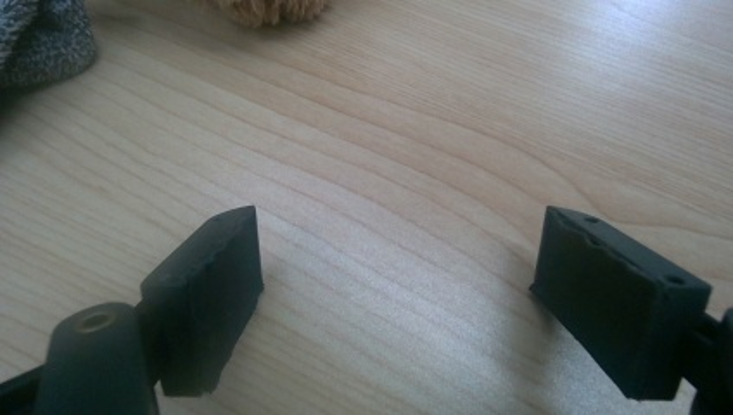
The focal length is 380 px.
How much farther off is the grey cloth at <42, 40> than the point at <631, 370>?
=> 2.7 inches
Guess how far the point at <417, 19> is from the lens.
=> 6.3 inches
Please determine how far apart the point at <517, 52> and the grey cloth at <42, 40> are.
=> 7.0 inches
